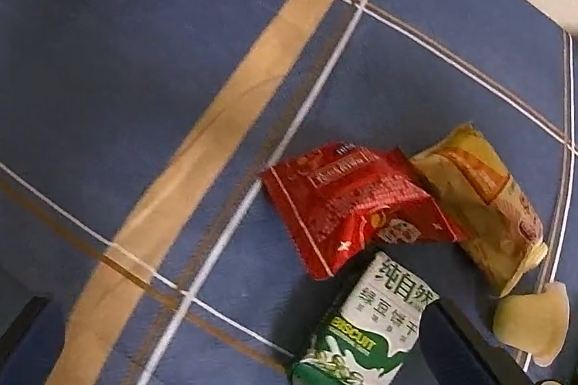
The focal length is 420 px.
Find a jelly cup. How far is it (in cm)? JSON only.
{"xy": [533, 321], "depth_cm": 17.9}
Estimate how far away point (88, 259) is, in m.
0.192
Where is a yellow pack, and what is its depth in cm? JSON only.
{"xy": [482, 201], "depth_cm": 19.0}
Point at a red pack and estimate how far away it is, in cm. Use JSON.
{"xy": [348, 204], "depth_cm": 17.1}
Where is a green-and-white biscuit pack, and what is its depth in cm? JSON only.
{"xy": [362, 331], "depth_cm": 17.0}
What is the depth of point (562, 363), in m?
0.197
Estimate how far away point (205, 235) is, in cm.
20.3
